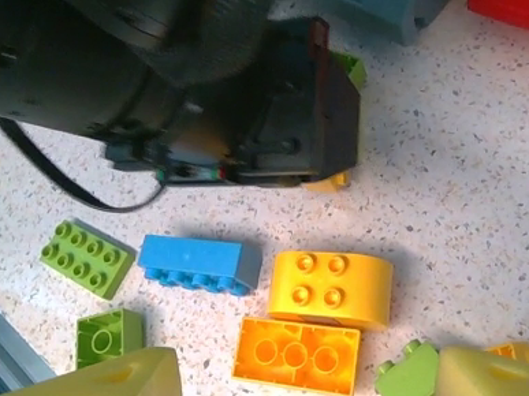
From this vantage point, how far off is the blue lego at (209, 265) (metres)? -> 0.291 metres from the camera.
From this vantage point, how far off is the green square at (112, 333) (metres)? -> 0.306 metres from the camera.
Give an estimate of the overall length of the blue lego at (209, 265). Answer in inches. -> Maybe 2.7 inches.
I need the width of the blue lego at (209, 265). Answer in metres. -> I'd say 0.027 metres.
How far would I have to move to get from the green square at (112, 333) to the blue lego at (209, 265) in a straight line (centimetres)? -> I get 7.4 centimetres.
